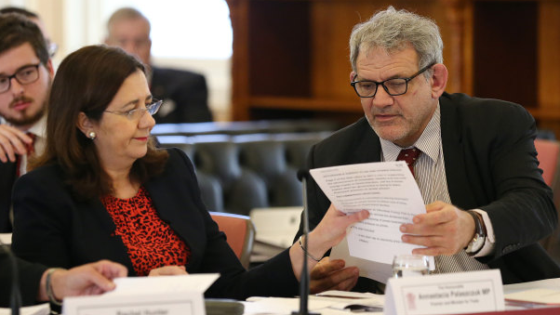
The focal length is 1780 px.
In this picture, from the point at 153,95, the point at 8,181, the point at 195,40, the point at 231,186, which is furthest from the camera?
the point at 195,40

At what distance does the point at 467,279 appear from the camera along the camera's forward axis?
11.8 ft

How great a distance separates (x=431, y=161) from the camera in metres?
5.29

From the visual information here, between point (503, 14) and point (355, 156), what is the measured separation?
493 cm

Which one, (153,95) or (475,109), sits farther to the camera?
(153,95)

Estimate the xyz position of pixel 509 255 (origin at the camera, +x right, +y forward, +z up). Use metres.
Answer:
(0.66, 5.11, -0.28)

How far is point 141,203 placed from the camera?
5156 mm

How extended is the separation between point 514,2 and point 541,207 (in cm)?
543

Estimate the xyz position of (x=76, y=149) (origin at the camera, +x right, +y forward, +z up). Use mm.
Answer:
(-577, 5058, 24)

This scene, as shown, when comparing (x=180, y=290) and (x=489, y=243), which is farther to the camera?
(x=489, y=243)

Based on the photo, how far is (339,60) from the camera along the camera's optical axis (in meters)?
12.6

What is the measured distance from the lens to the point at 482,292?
3.61 m

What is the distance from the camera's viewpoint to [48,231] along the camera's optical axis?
15.5 feet

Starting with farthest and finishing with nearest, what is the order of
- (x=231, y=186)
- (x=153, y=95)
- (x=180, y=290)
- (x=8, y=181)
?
(x=153, y=95)
(x=231, y=186)
(x=8, y=181)
(x=180, y=290)

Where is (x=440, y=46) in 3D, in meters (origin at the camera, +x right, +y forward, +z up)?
(0.47, 5.26, 0.33)

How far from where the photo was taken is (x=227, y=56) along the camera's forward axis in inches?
609

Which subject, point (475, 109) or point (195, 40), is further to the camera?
point (195, 40)

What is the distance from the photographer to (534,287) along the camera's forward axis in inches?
183

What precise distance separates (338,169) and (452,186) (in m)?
1.23

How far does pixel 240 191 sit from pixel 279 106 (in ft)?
12.5

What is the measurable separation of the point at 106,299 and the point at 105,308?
16 millimetres

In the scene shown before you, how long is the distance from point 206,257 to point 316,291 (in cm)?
47

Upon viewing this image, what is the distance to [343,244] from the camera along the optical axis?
4.83 metres
